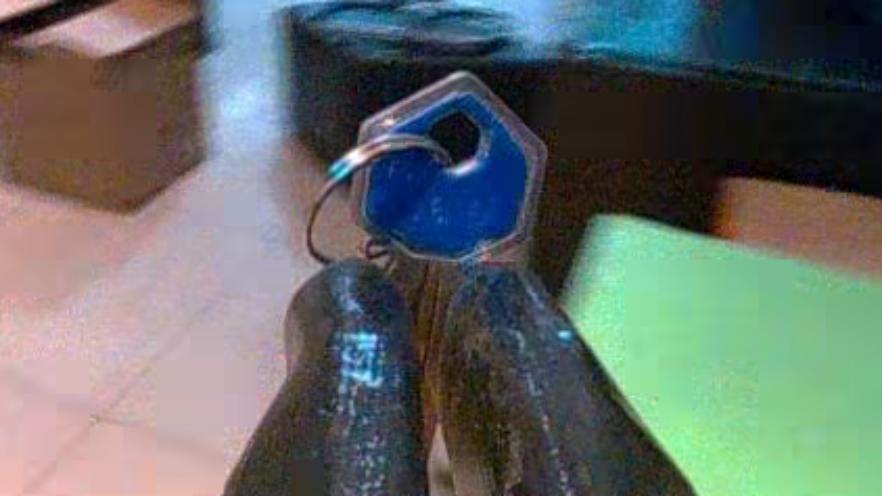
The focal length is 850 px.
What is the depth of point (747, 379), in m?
0.44
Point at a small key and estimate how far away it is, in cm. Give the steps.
Location: (462, 212)
Opposite edges: (377, 161), (542, 174)
Apparent span = sqrt((542 - 377)^2 + (174 - 161)^2) = 166 px
True span: about 2.1 cm
Distance = focal length * true span / apparent span = 850 * 2.1 / 166 = 10.8 cm
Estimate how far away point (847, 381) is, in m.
0.44
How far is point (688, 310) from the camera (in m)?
0.49
